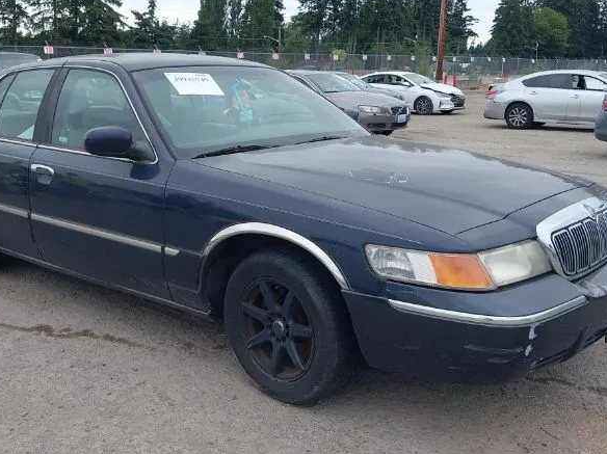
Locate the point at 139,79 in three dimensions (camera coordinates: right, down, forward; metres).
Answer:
(-0.94, -0.85, 3.94)

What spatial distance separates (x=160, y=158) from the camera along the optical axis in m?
3.62

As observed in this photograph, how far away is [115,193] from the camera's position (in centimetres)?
376

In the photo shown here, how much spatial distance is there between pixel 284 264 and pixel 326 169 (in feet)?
1.86

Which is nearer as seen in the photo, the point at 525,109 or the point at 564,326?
the point at 564,326

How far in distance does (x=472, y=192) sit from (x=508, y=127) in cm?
1576

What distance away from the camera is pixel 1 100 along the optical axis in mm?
4825

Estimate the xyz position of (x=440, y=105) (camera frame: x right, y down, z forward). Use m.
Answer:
(4.48, -4.01, 23.28)

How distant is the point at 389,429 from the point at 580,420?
0.88 metres

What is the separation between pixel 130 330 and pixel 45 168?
1.12 meters

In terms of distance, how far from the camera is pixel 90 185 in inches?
153

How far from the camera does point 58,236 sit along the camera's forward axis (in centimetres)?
415

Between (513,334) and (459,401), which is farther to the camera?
(459,401)

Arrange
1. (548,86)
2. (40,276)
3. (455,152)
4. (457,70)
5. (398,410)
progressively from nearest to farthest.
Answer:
(398,410) → (455,152) → (40,276) → (548,86) → (457,70)

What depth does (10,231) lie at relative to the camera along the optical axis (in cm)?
453

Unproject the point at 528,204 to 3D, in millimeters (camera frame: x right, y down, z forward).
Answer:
(997, -102, 3172)

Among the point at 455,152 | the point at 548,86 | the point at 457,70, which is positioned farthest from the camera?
the point at 457,70

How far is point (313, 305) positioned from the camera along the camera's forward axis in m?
3.04

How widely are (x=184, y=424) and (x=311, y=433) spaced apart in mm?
584

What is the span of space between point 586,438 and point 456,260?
1069 millimetres

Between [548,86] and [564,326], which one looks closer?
[564,326]

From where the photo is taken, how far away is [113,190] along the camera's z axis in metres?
3.78

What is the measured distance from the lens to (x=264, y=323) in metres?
3.32
